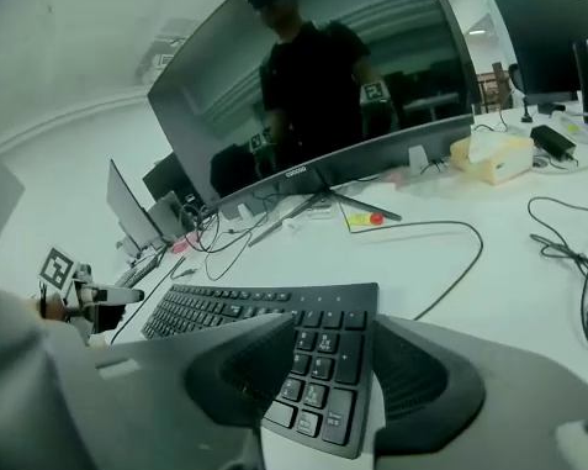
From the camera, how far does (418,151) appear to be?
320 mm

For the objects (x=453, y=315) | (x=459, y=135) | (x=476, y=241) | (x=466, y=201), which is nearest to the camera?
(x=453, y=315)

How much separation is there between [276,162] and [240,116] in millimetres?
112

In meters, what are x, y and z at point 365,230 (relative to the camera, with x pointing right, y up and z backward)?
(0.107, 0.007, -0.265)

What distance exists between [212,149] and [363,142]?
1.067ft

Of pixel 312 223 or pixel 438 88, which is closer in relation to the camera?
pixel 438 88

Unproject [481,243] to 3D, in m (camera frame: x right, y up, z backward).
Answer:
(0.198, -0.012, -0.137)

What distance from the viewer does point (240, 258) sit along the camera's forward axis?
0.422 m

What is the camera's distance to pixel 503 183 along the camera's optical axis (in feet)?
0.547

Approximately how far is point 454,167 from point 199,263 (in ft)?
2.272

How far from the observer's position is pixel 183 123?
1.248ft

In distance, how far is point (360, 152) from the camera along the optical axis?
276mm

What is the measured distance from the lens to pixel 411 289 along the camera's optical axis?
0.160 m

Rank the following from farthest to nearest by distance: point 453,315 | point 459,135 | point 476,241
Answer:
point 459,135, point 476,241, point 453,315

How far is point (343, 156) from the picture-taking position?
0.293m

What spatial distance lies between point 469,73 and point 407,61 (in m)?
0.420

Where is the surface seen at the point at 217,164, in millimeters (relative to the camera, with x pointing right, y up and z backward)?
(-182, 160, -414)

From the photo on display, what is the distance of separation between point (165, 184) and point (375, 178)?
124.4 cm

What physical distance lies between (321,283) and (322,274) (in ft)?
0.046

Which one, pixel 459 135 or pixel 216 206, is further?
pixel 216 206

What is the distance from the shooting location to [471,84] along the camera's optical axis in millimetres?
285

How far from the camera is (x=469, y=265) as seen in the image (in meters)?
0.135

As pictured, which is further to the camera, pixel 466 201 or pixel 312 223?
pixel 312 223
